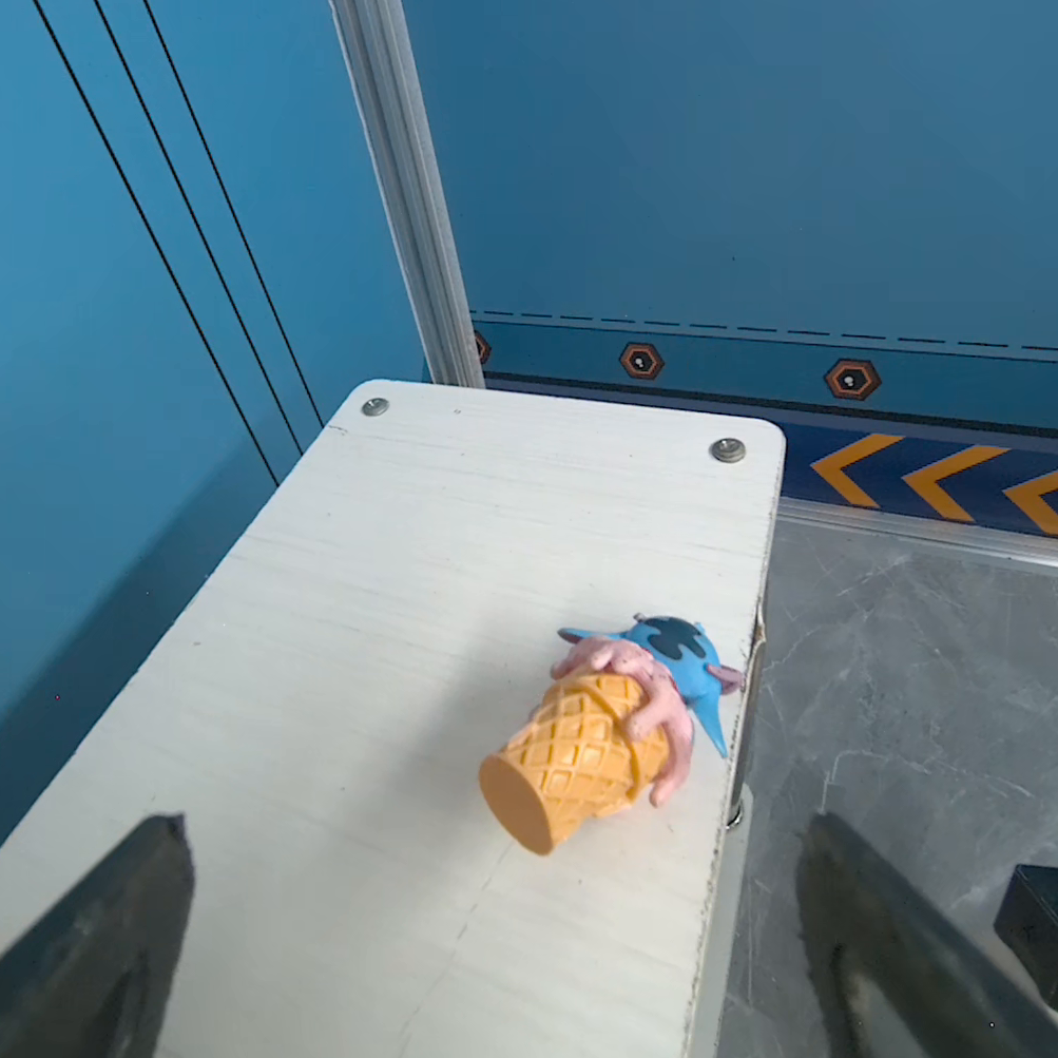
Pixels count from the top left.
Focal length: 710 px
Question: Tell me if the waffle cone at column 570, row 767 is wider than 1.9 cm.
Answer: Yes.

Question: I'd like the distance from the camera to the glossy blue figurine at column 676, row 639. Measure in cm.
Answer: I'd say 18.2 cm.

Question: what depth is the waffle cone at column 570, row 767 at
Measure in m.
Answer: 0.152 m from the camera.

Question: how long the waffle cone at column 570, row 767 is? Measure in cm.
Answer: It comes to about 4.1 cm.

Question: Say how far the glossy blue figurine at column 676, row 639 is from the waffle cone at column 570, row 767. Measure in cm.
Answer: Roughly 4.6 cm in a straight line.

